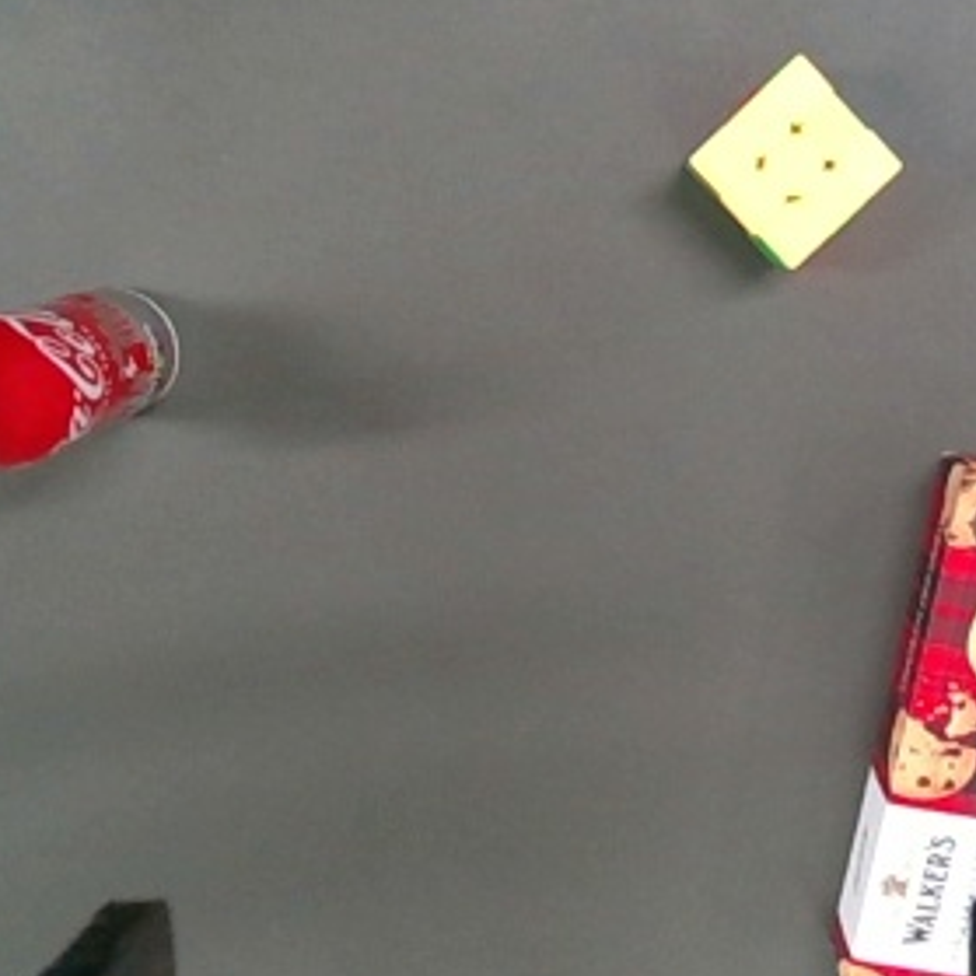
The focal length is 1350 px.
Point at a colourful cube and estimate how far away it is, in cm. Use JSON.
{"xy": [792, 166], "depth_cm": 48.9}
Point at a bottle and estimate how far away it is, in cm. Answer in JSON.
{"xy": [22, 383], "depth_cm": 42.8}
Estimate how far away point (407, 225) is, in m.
0.548
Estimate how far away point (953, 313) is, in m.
0.563
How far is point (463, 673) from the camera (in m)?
0.587
